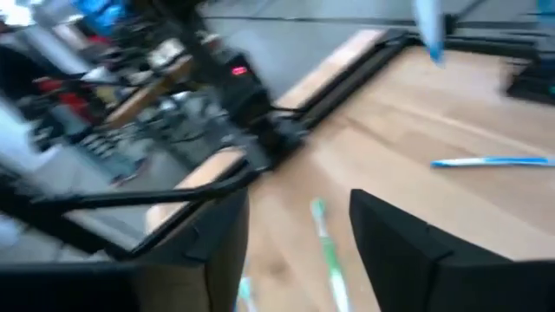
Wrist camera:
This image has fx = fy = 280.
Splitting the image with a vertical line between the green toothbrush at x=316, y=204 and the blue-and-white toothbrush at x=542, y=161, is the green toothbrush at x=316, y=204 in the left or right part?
left
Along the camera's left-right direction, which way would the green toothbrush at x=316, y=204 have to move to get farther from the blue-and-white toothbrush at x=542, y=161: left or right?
left
